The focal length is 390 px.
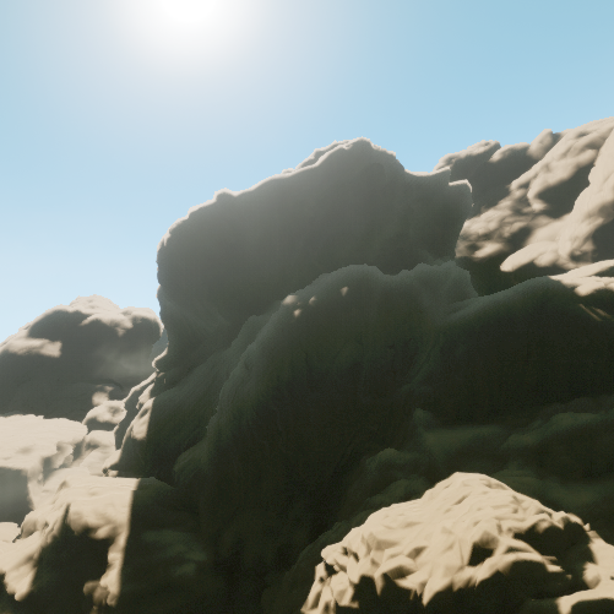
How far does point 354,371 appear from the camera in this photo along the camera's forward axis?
3196 centimetres

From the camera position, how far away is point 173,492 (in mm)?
37345

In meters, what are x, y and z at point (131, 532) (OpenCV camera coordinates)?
(-13.84, 17.77, 31.22)

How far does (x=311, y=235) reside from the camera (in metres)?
47.9

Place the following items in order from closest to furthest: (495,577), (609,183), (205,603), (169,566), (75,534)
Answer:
1. (495,577)
2. (205,603)
3. (169,566)
4. (75,534)
5. (609,183)

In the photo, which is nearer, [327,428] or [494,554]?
[494,554]

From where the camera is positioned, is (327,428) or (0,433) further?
(0,433)

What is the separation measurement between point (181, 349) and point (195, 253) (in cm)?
1647

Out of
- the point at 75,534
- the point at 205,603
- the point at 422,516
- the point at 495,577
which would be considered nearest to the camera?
the point at 495,577

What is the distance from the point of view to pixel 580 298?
30541 millimetres

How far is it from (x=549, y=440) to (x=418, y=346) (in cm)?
1067

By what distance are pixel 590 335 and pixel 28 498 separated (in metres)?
79.6

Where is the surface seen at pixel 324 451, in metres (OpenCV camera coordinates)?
(1.33, 11.20, 30.65)

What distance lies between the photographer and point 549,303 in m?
30.6

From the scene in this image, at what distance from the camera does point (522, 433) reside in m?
25.4

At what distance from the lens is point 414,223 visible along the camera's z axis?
59.0 m

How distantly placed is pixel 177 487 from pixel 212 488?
302 inches

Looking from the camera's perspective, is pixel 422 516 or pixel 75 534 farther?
pixel 75 534

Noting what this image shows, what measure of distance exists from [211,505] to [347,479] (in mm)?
12459

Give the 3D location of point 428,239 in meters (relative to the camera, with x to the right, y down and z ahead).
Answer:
(18.73, -10.47, 60.41)

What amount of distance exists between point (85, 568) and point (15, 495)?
46974mm

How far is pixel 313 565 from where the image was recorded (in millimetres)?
20283

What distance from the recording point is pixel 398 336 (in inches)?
1219
